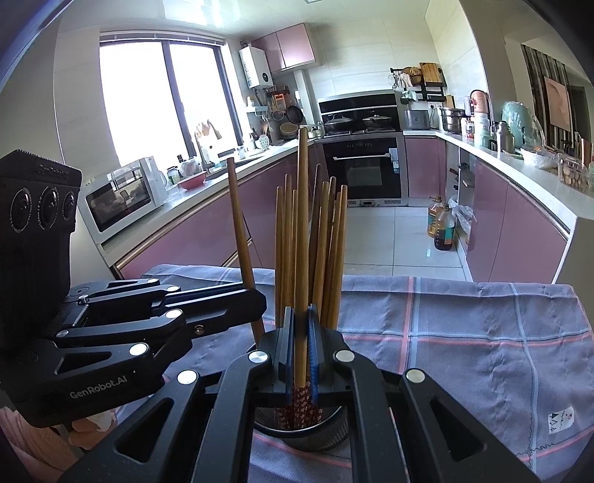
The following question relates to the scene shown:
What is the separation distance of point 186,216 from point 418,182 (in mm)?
2085

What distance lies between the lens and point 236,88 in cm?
182.6

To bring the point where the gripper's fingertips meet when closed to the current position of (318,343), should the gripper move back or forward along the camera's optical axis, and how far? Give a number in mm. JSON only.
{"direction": "back", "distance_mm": 41}

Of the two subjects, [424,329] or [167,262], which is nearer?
[424,329]

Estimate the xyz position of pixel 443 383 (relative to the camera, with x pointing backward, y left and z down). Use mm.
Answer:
(-171, -148, 129)

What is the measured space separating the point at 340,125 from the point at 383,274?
1655 millimetres

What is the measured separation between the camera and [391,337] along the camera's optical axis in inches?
9.42

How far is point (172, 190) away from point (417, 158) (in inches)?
81.43

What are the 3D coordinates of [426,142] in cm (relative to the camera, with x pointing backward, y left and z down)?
(-169.8, -120.4, -108.0)

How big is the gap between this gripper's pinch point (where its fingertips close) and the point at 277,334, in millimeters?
37

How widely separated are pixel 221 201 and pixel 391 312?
0.992 metres

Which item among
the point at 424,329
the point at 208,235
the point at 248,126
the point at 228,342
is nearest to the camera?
the point at 424,329

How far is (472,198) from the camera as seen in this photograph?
115.7cm

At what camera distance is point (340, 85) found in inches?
82.75

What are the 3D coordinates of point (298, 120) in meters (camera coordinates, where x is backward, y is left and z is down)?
(-2.461, 0.005, -1.682)

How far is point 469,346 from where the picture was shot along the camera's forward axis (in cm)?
19.1

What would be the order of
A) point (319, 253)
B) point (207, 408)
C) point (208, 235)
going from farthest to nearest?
point (208, 235), point (319, 253), point (207, 408)

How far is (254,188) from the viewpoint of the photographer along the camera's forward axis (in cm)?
130.5

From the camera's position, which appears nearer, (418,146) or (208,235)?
(208,235)

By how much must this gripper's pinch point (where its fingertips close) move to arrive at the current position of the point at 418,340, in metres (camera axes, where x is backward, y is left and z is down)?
(-0.094, -0.136, 0.059)

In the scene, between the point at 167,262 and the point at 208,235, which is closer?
the point at 167,262

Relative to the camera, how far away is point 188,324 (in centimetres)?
8.3

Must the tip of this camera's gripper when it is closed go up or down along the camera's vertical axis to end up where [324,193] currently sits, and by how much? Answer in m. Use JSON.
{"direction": "up", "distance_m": 0.079}

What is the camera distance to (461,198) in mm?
1273

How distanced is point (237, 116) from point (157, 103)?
0.987 m

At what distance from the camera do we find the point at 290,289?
6.06 inches

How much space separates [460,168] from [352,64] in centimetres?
184.0
